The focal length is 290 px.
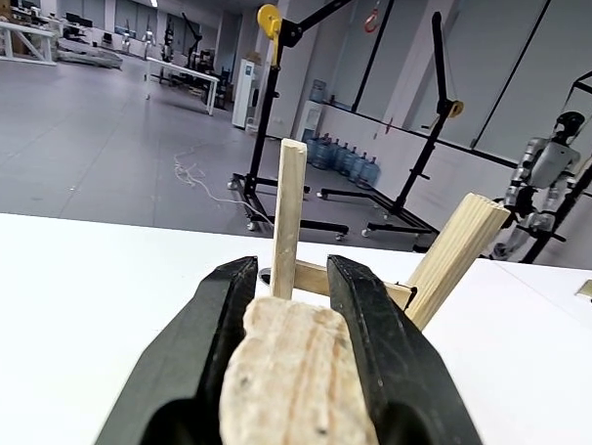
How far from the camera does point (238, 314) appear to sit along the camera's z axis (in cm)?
7.0

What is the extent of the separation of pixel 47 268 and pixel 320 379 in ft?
1.377

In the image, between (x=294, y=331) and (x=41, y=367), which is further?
(x=41, y=367)

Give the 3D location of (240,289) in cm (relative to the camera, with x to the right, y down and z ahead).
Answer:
(-1.4, 1.8, 7.6)

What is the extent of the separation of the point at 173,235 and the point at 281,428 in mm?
482

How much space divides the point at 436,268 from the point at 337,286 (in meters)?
0.094

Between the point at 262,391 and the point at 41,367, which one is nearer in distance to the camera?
the point at 262,391

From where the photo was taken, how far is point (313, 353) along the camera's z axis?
0.204ft

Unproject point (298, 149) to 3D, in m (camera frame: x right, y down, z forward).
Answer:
(0.001, -0.029, 0.120)

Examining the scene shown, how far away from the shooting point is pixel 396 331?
0.062 m

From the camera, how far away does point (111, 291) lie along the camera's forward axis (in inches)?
13.62

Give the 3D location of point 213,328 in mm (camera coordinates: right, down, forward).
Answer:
(-17, 22, 61)

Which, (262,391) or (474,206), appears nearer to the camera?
(262,391)

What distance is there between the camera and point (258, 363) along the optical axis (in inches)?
2.33

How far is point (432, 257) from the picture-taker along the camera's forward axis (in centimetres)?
16.2

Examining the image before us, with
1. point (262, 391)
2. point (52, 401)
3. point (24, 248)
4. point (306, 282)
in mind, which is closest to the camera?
point (262, 391)

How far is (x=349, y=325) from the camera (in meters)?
0.069

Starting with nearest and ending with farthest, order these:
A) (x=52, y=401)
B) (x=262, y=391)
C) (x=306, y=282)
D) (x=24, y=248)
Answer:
(x=262, y=391) < (x=306, y=282) < (x=52, y=401) < (x=24, y=248)

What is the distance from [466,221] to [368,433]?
12.8 cm

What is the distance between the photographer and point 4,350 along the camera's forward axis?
25.2 cm

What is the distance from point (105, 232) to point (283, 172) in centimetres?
42.5

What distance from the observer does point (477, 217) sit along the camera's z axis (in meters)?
0.145

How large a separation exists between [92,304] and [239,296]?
0.332 metres
